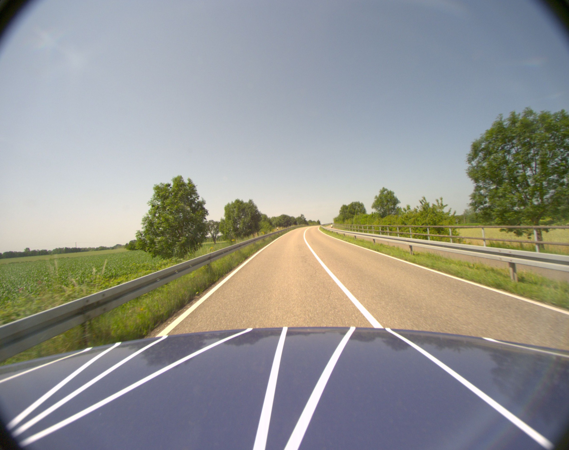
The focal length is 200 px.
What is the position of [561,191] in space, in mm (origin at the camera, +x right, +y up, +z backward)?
(10794, 1407, -7813)

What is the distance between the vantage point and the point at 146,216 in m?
12.4

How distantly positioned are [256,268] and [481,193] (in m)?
11.9

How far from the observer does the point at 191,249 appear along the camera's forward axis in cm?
1273

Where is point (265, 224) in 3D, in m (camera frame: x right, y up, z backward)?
(-3.97, 0.54, -39.50)

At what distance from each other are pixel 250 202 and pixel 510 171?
81.4 feet

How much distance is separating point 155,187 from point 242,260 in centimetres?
766

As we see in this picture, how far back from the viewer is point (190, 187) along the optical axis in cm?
1296

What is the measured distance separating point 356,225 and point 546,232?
24472 mm

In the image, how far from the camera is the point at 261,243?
58.3 feet

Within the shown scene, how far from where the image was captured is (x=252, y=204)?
27952 mm

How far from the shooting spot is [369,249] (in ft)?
36.6

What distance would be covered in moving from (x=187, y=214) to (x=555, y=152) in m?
18.3

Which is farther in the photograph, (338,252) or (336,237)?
(336,237)

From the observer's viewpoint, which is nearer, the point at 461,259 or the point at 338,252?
the point at 461,259

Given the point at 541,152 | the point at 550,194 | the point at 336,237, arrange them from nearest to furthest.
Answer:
the point at 550,194 → the point at 541,152 → the point at 336,237

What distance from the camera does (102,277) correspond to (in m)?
19.8

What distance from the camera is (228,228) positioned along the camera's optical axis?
87.5 ft

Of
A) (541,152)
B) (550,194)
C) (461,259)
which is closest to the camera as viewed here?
(461,259)

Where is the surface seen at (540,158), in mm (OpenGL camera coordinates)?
(9937, 2682, -7779)

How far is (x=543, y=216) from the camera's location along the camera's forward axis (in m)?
8.75

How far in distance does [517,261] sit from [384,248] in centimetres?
587
